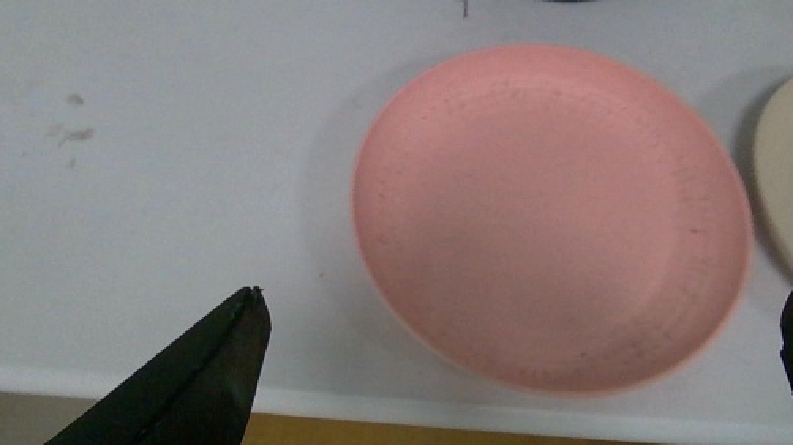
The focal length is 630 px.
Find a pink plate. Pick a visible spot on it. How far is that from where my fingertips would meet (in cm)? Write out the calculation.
Where the fingertips would meet: pixel (508, 293), depth ≈ 10.2 cm
Pink plate: pixel (553, 218), depth ≈ 38.2 cm
Ahead = object depth − fingertip depth = 38.2 − 10.2 = 28.0 cm
Right of the fingertips ≈ 5.2 cm
Down from the fingertips ≈ 1.3 cm
Distance = √(ahead² + right² + down²) = √(28.0² + 5.2² + 1.3²) = 28.5 cm
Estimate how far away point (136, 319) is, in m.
0.332
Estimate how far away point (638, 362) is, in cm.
32.4
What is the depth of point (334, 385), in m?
0.320
